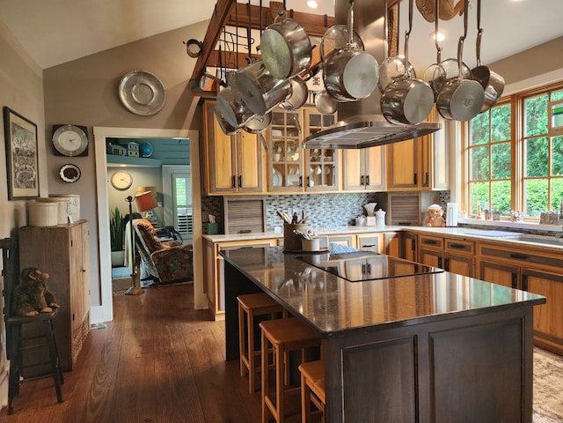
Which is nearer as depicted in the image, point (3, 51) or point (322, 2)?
point (3, 51)

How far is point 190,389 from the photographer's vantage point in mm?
2721

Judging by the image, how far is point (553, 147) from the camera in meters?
3.71

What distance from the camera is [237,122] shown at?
2098 millimetres

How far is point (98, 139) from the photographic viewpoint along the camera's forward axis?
163 inches

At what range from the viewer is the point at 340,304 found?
161cm

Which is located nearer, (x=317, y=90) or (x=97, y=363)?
(x=97, y=363)

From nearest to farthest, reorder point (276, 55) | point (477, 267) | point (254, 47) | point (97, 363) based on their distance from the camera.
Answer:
point (276, 55), point (97, 363), point (477, 267), point (254, 47)

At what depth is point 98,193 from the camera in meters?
4.17

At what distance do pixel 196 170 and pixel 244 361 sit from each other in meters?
2.38

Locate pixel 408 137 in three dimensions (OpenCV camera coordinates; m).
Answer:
(0.79, -0.46, 2.44)

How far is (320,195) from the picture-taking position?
505cm

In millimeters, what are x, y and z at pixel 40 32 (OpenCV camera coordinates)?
(-1959, -1452, 3184)

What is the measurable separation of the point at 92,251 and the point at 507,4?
4.62 m

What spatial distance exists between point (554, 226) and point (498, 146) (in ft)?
3.58

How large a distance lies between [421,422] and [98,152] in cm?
388

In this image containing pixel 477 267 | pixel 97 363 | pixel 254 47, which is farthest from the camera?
pixel 254 47

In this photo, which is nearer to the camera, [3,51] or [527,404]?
[527,404]

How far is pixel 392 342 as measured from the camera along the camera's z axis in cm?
148

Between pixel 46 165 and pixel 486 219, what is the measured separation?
4717 mm

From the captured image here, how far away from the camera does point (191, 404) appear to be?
8.30 feet

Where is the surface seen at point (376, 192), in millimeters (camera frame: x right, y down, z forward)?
(1288, -255, 5297)

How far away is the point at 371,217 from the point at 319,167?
3.21ft
